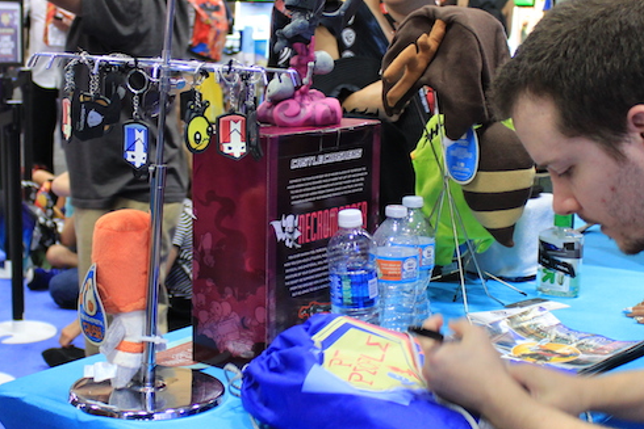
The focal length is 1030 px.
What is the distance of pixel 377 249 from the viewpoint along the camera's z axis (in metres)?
1.69

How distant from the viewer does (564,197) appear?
4.21 feet

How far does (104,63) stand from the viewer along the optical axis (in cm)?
140

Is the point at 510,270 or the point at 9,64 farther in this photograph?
the point at 9,64

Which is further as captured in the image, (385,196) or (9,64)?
(9,64)

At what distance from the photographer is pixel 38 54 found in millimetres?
1434

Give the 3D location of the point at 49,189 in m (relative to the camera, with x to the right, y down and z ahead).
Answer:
(-1.39, -0.13, 5.21)

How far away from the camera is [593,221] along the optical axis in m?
1.29

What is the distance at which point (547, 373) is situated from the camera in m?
1.39

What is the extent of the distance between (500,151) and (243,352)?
673 millimetres

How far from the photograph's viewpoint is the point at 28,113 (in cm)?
551

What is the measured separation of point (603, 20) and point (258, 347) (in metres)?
0.72

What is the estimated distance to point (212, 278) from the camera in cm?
162

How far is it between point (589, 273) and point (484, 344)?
42.1 inches

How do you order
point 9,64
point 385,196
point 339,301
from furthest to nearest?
point 9,64 → point 385,196 → point 339,301

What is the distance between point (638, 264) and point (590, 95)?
1344 millimetres

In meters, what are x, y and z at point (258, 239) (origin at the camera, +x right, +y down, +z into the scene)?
(-0.10, 0.04, 1.55)

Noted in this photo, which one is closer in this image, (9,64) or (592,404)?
(592,404)

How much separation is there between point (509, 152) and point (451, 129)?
0.14 m

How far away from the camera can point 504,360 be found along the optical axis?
4.55 ft

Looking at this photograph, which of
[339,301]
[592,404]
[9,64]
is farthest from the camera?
[9,64]

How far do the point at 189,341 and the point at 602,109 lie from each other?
89cm

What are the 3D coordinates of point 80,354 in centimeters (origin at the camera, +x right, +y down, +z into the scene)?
(-67, 39, 283)
